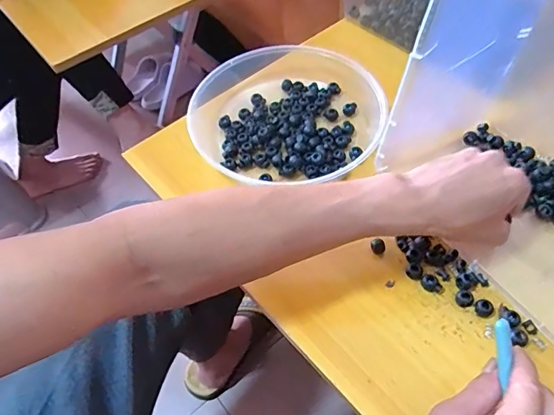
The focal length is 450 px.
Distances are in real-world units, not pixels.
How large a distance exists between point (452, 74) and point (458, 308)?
0.226 metres

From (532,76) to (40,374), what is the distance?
61.0 centimetres

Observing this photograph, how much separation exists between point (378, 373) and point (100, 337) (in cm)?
26.3

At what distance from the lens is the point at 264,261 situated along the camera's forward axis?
348 mm

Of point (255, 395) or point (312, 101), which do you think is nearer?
point (312, 101)

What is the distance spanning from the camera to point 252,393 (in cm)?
85.8

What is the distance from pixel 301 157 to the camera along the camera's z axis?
0.519 metres

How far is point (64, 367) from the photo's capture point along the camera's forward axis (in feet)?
1.409

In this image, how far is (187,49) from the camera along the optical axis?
1029 mm

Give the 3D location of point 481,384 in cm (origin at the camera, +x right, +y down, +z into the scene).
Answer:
(14.5, 12.5, 32.0)

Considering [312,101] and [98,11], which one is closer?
[312,101]

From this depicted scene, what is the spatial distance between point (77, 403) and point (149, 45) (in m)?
1.273

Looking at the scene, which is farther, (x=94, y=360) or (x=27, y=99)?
(x=27, y=99)

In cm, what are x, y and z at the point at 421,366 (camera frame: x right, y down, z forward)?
(12.4, 13.7, 38.9)

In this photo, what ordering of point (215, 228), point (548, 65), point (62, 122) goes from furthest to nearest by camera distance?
point (62, 122) > point (548, 65) > point (215, 228)

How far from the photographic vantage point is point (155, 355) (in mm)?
494

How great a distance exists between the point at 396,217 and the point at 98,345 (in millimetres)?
305

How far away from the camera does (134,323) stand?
461mm

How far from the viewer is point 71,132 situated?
3.912 ft

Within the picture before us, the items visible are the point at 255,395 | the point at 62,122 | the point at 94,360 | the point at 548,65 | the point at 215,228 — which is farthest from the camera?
the point at 62,122

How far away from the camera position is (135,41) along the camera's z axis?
56.14 inches

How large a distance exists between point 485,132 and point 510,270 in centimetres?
17.9

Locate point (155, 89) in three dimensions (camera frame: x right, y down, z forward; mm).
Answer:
(-364, -354, 1356)
